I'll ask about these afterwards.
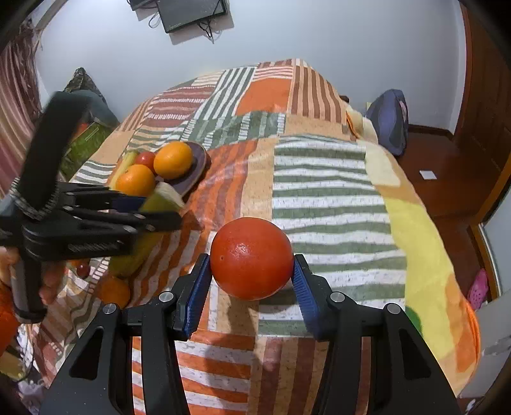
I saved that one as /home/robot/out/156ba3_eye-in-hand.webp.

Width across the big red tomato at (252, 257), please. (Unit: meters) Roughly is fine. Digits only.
0.05

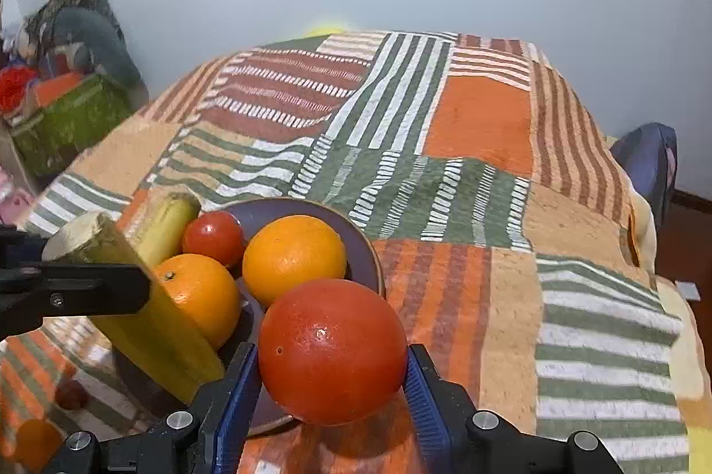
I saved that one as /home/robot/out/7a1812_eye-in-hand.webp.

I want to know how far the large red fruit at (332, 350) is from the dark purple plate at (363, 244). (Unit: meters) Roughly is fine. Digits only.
0.14

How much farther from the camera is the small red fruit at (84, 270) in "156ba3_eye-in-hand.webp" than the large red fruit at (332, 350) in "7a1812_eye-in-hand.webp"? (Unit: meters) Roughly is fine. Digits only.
0.10

